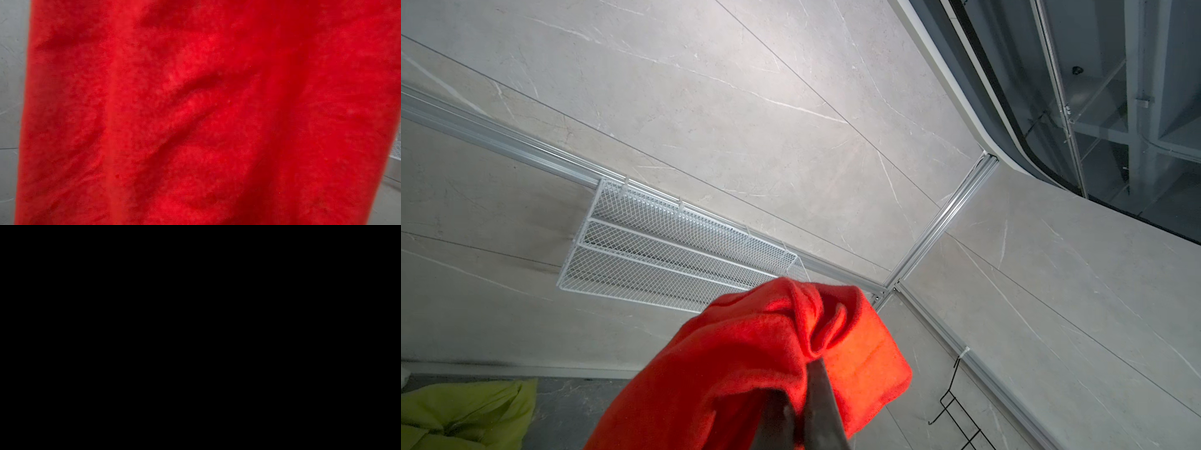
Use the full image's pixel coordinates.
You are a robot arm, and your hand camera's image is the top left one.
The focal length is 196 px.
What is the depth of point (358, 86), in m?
0.083
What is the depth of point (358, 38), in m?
0.080
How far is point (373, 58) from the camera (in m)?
0.080
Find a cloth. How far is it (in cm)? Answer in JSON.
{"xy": [217, 99], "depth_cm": 7.2}
